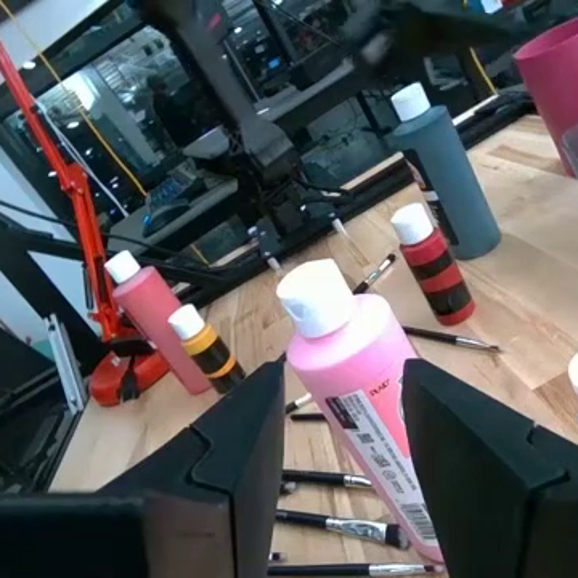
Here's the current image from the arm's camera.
Would the red bottle at (423, 241) go between two walls 2 inches apart?
Yes.

What distance separates the red bottle at (423, 241) from the camera?
Approximately 15.5 inches.

